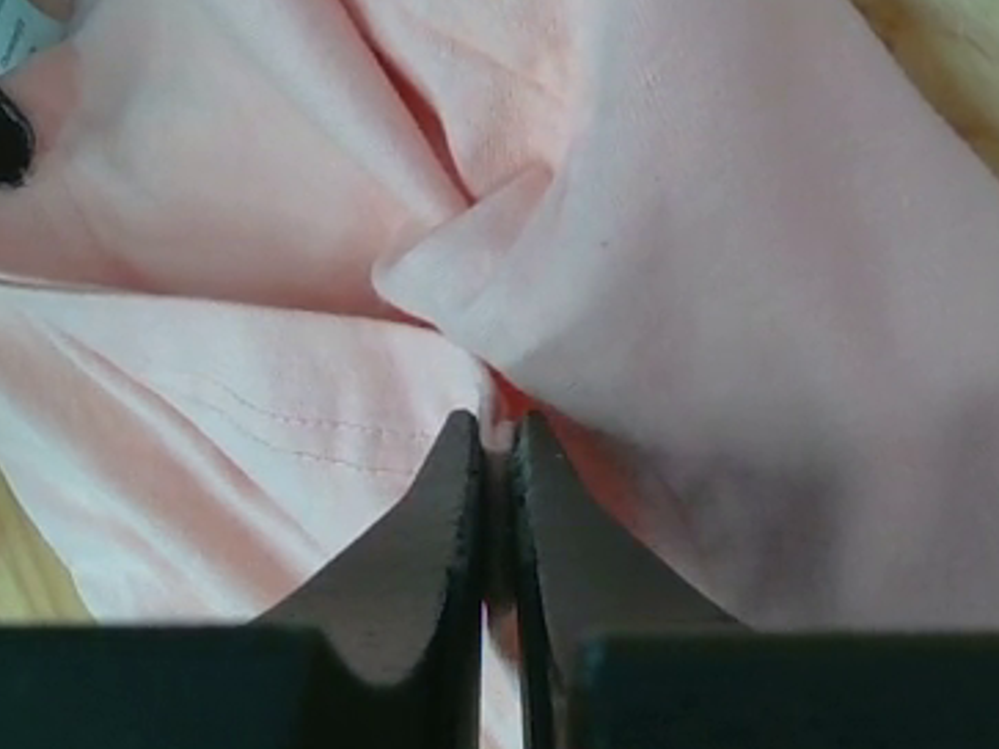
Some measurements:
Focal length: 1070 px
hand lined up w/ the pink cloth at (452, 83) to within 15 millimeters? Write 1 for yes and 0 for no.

0

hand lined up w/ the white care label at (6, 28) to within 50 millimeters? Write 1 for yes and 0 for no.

0

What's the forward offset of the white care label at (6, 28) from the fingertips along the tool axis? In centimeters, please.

10.7 centimeters

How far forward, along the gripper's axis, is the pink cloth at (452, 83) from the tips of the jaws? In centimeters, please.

3.5 centimeters

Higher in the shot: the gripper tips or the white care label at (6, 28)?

the white care label at (6, 28)

